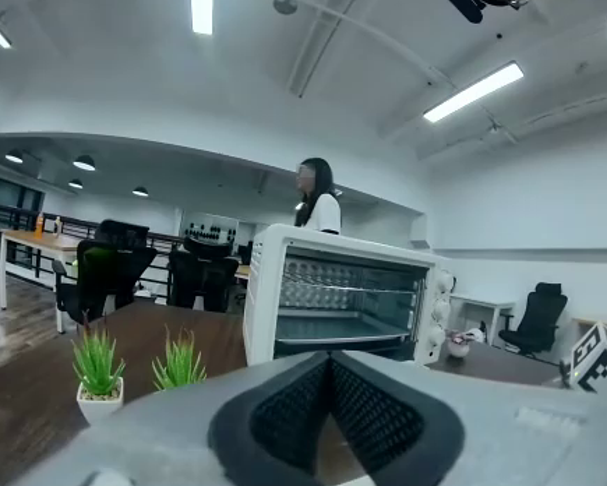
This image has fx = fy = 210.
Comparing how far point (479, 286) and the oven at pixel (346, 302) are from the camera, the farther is point (479, 286).
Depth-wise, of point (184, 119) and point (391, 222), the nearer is point (184, 119).
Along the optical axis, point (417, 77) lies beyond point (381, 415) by 1.84m.
